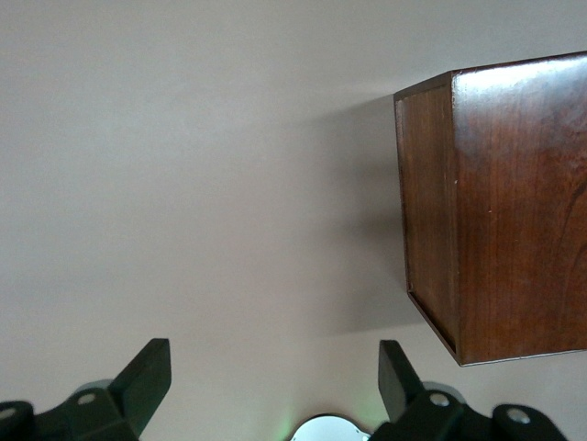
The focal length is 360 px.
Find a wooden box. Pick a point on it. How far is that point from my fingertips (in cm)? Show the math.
Where the fingertips would meet: pixel (274, 359), depth ~ 16.4 cm
Wooden box: pixel (492, 137), depth ~ 37.2 cm
Forward = object depth - fingertip depth = 37.2 - 16.4 = 20.8 cm
Right of the fingertips ~ 21.7 cm
Down from the fingertips ~ -15.4 cm
Straight-line distance = sqrt(forward**2 + right**2 + down**2) = sqrt(20.8**2 + 21.7**2 + (-15.4)**2) = 33.8 cm
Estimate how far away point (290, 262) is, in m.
0.63
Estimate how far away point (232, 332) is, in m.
0.66
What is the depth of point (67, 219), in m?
0.61
